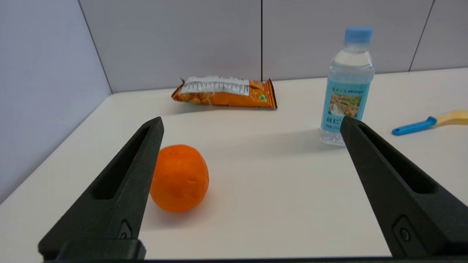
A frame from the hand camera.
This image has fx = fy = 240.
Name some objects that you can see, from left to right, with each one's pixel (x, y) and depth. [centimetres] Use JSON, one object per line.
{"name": "orange ball", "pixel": [180, 181], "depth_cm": 25.3}
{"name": "orange snack bag", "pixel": [210, 90], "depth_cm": 48.8}
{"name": "clear plastic water bottle", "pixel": [351, 72], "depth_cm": 31.4}
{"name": "blue and yellow spatula", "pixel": [456, 117], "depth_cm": 40.7}

